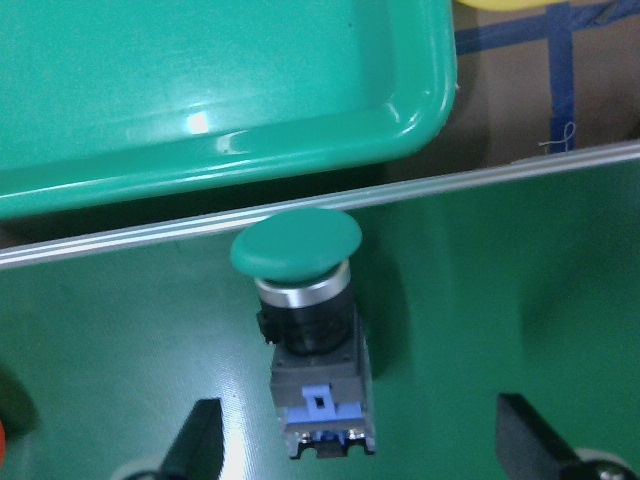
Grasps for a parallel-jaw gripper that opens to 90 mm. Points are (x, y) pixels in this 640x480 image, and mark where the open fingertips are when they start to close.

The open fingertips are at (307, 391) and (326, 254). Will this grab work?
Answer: No

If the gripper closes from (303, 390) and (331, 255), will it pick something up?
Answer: No

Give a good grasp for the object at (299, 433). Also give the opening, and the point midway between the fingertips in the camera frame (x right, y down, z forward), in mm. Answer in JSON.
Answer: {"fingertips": [[241, 331], [394, 320]], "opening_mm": 54, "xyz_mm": [-2, 30, 161]}

